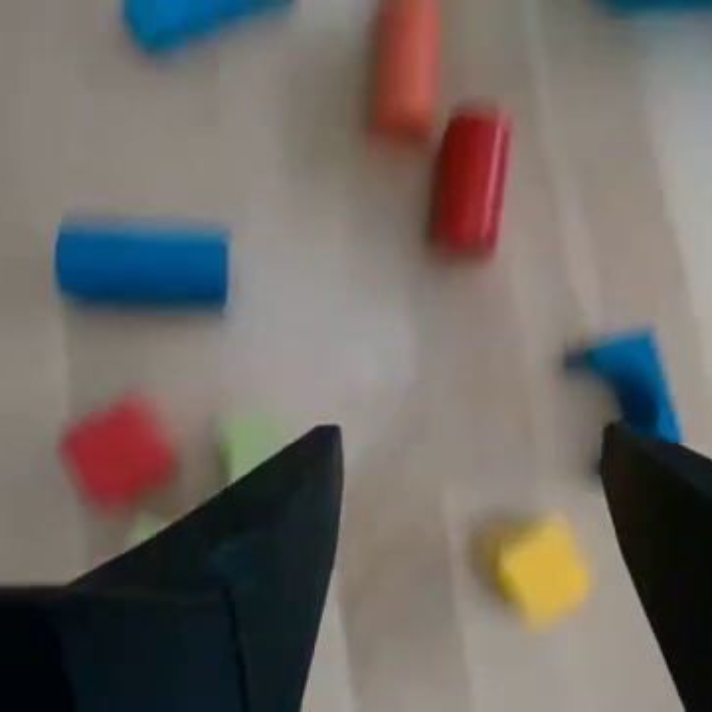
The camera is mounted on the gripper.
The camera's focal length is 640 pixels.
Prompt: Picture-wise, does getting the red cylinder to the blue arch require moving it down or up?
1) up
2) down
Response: 2

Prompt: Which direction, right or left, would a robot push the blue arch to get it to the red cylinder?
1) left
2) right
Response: 1

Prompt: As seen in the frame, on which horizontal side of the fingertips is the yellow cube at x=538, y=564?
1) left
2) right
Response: 2

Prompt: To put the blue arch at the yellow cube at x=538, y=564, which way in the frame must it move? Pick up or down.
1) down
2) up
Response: 1

